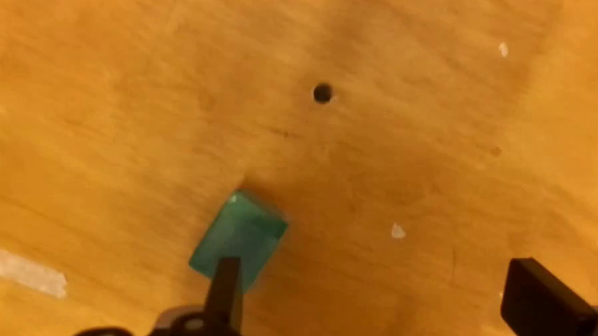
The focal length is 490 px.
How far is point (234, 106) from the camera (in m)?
0.234
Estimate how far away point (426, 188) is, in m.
0.238
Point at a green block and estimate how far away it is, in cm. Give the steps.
Location: (241, 229)
Edge pixels: (210, 225), (268, 261)
Span in the image = sqrt((268 - 210)^2 + (261 - 225)^2) = 68 px
Real span: about 2.9 cm
Depth = focal length * real span / span in the image = 490 * 2.9 / 68 = 20.9 cm
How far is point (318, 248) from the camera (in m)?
0.242
